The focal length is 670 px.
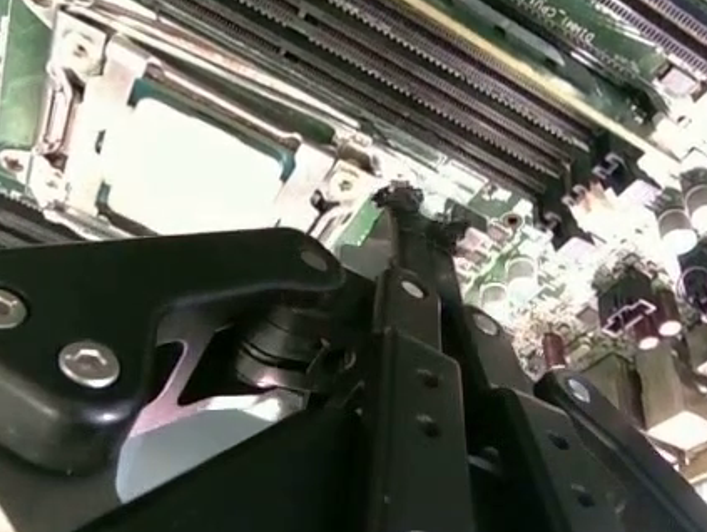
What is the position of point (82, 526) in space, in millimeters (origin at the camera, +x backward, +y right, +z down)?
(-61, -26, 25)

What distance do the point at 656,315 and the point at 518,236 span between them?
0.04 meters

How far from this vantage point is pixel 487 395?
10.4cm

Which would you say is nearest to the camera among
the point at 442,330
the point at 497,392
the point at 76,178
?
the point at 497,392

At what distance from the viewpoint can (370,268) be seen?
135 mm

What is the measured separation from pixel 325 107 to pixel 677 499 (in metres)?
0.11

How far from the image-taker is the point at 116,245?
96mm

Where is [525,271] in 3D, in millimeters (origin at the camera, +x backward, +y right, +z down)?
(-183, 47, 2)

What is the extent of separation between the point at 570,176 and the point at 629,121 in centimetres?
3.1

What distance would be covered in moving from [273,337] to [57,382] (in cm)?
4.5

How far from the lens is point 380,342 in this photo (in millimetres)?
99

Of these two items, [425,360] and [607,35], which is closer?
[425,360]

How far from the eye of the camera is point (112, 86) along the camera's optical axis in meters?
0.16

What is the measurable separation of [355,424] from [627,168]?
9.2 centimetres

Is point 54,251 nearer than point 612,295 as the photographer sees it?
Yes

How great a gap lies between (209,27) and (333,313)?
75mm

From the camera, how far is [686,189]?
0.532ft

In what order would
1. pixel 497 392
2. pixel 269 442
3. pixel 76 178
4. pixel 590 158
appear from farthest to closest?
pixel 76 178 > pixel 590 158 > pixel 497 392 > pixel 269 442

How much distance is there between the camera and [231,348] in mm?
111

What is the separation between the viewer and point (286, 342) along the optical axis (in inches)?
4.40

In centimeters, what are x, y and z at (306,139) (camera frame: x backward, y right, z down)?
(-16.5, -1.1, -3.1)

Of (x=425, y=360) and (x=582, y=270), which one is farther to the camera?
(x=582, y=270)

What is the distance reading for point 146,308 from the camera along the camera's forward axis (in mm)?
86
